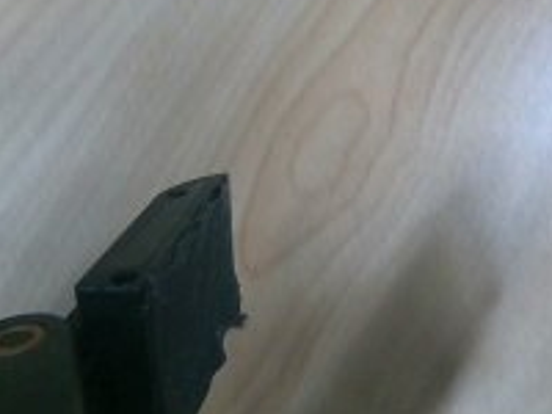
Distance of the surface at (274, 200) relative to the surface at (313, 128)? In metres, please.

Roughly 0.018 metres.

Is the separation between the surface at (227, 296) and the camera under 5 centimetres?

no

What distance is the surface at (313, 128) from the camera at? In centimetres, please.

The camera is 13.1 centimetres from the surface at (313, 128).

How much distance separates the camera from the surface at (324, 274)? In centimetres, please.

Somewhere near 12.7 centimetres.

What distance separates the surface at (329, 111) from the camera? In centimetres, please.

13.1 centimetres.

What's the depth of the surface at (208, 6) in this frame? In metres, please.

0.134 metres from the camera.

